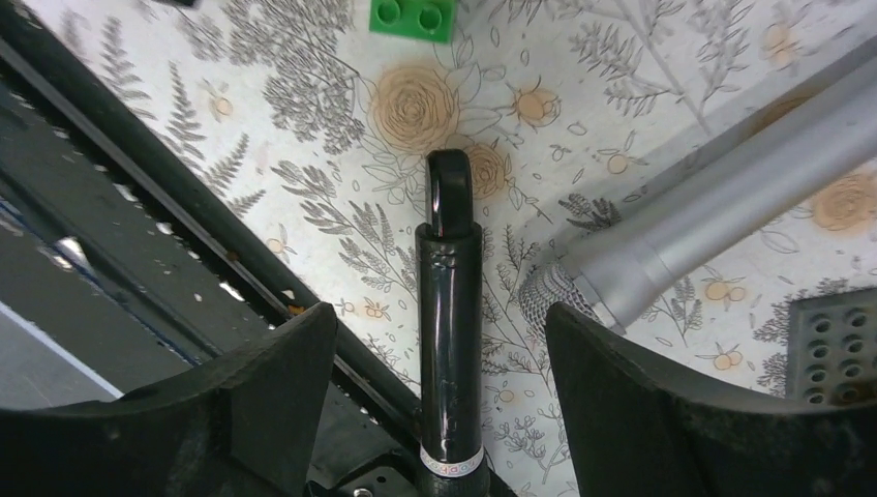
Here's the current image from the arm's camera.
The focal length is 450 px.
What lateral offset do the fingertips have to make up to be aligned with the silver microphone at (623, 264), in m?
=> Right: 0.078 m
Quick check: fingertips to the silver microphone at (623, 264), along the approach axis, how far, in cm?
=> 3.7 cm
